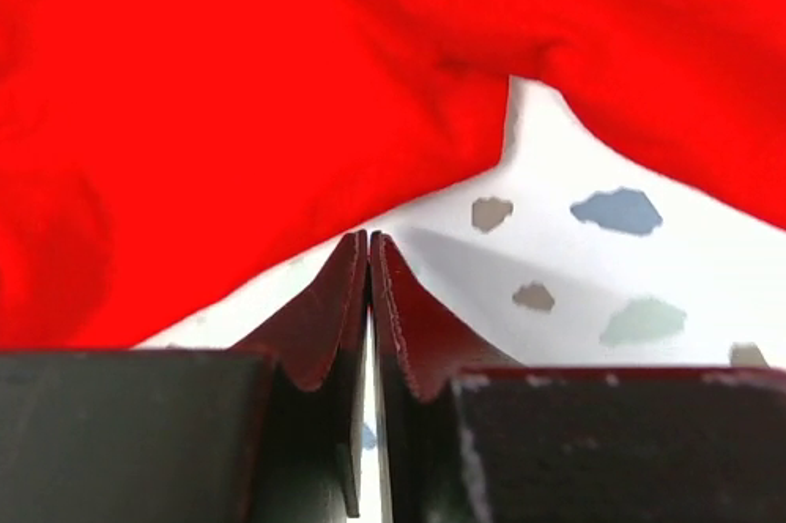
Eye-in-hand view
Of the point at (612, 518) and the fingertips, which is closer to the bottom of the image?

the point at (612, 518)

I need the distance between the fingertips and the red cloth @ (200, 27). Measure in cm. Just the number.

7.3

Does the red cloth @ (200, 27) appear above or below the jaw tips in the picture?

above

